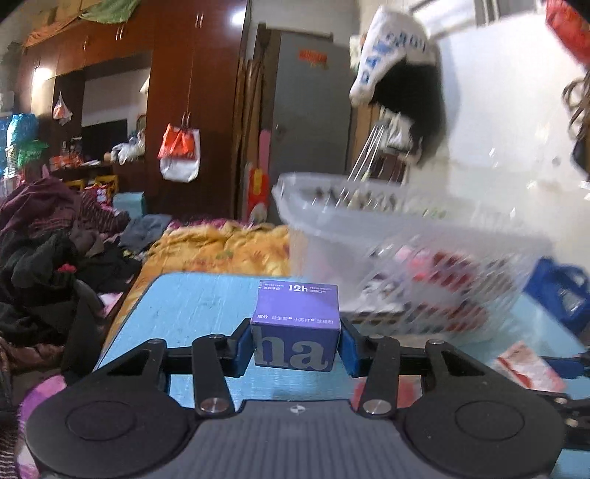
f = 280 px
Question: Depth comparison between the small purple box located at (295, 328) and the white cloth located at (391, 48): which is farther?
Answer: The more distant is the white cloth.

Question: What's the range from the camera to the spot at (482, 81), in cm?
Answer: The depth is 74.9 cm.

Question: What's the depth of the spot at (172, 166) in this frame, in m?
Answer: That's 2.007 m.

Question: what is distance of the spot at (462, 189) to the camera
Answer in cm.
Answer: That's 100.0 cm.

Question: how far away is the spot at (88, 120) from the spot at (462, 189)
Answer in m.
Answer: I'd say 3.402 m.

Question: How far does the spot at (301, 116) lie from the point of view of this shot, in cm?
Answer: Approximately 230.9 cm.

